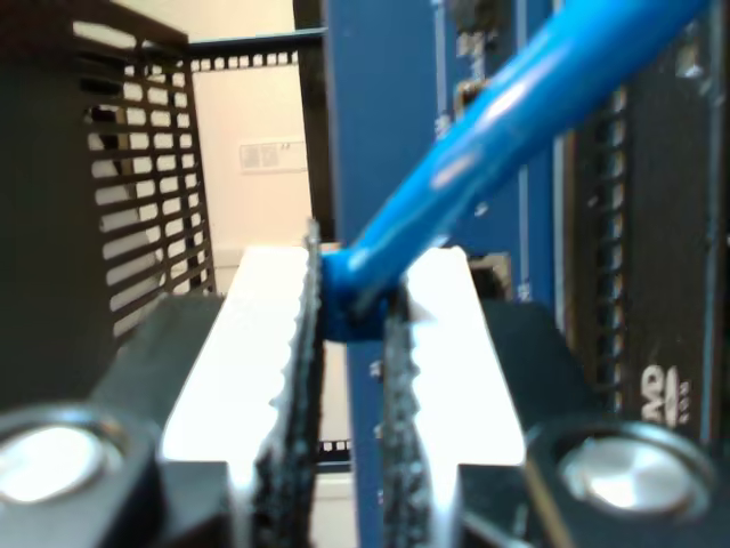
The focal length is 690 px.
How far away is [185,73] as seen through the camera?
21.42 inches

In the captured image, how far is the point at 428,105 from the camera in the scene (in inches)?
5.36

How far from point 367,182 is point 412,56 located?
2.5 centimetres

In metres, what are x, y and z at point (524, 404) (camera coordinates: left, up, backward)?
(-0.016, -0.014, -0.073)

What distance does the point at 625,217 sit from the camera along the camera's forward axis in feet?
0.42

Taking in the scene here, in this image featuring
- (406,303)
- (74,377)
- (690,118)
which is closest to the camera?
(406,303)

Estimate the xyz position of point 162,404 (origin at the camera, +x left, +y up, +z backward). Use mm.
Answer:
(22, -14, -72)

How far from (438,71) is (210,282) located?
1.466ft

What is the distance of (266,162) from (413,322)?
2589 millimetres

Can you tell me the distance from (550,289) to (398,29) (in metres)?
0.06

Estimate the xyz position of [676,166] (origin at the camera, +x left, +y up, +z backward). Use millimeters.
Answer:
(-55, 19, -126)

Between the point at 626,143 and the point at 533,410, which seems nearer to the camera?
the point at 533,410

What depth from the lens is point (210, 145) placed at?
2635mm

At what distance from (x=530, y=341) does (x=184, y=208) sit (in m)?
0.45

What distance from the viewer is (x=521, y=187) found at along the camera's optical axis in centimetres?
13.8

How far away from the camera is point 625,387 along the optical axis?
0.13 metres

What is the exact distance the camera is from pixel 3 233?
0.29 m

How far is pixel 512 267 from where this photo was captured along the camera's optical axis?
141 mm

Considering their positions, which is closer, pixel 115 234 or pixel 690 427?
pixel 690 427

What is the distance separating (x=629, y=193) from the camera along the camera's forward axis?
12.7 cm

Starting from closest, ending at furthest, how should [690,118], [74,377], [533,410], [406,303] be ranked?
1. [533,410]
2. [406,303]
3. [690,118]
4. [74,377]

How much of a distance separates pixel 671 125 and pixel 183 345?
0.09 m
